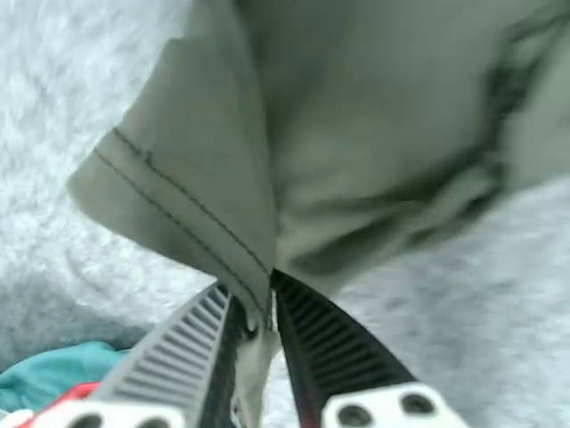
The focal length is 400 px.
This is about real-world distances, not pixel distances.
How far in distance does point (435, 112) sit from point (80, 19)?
6.35 inches

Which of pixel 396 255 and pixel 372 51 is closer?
pixel 372 51

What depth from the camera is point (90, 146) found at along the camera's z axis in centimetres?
19.3

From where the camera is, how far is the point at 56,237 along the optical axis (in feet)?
0.687

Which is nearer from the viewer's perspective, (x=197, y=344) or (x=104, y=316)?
(x=197, y=344)

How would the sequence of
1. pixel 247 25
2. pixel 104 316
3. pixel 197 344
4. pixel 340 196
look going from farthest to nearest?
pixel 104 316 → pixel 340 196 → pixel 247 25 → pixel 197 344

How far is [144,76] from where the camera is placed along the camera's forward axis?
182 millimetres

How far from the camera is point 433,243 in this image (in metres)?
0.205

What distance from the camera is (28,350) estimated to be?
0.234 m

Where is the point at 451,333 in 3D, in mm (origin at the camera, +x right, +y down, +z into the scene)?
(93, 66, 223)

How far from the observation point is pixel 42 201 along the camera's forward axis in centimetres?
20.3

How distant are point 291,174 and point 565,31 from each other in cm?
12.6

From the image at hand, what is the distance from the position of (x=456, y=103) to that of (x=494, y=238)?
0.072m

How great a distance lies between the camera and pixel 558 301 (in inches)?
8.47

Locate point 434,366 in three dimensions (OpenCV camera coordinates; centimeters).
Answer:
(8.6, 8.6, 23.0)

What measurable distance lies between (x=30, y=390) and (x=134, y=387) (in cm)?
19.3

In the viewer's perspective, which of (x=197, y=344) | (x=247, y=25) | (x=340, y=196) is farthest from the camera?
(x=340, y=196)

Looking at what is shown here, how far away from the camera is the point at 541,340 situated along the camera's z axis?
223mm

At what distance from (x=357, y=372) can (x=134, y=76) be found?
15.9 centimetres

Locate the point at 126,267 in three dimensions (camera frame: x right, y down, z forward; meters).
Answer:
(-0.083, 0.028, 0.214)

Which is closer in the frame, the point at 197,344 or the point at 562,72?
the point at 197,344

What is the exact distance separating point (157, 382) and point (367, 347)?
4.7cm

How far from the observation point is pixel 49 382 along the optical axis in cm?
22.2
